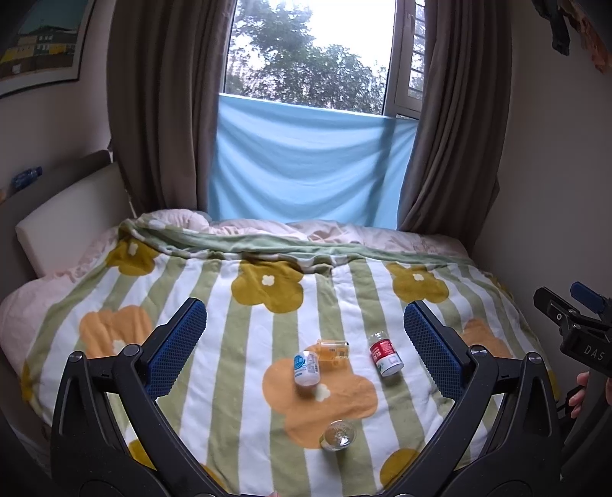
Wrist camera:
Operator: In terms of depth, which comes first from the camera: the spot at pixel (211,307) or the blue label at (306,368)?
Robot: Closer: the blue label at (306,368)
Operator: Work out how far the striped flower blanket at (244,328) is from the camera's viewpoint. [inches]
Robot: Looks like 27.4 in.
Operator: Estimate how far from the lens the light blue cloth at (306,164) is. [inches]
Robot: The depth is 45.4 in.
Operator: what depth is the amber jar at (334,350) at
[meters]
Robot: Roughly 0.595 m.
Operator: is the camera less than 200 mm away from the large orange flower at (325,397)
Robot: No.
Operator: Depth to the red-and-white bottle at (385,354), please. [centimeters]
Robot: It's about 57.8 cm away.
